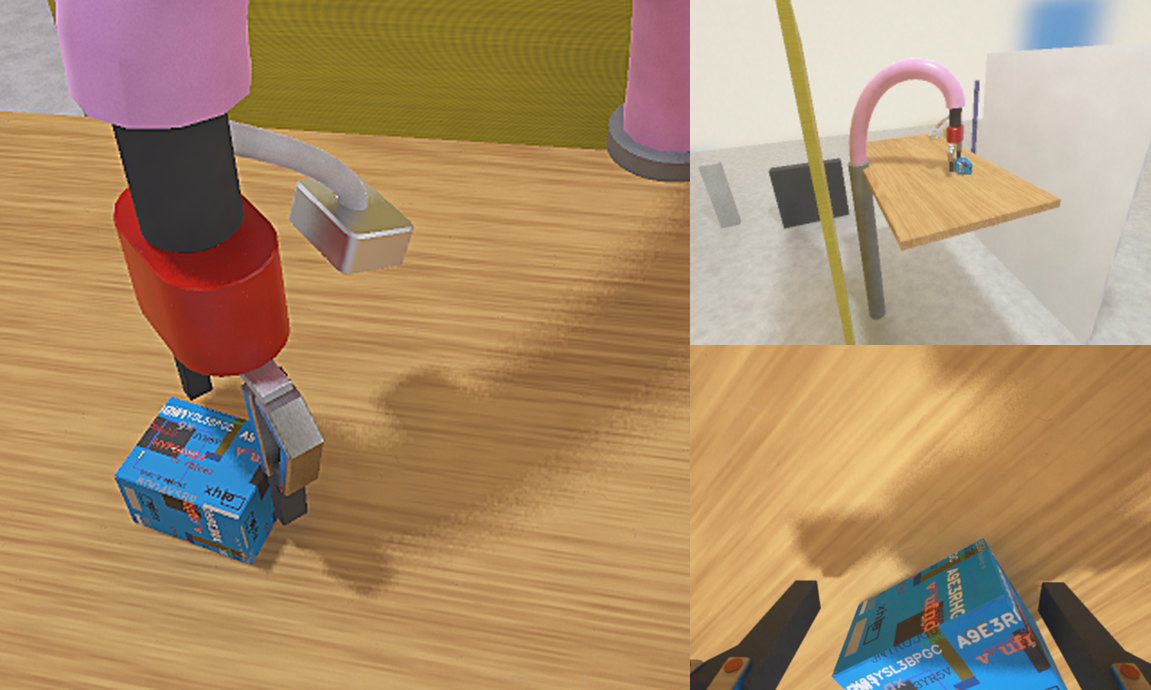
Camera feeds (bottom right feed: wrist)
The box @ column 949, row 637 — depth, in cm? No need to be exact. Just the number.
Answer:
10
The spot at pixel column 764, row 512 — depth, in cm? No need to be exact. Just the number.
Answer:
14
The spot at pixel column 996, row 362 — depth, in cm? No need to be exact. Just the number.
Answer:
11
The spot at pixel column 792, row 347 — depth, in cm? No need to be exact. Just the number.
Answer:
11
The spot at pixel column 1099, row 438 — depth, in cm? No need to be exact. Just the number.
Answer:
12
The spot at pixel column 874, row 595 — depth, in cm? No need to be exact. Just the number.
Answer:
15
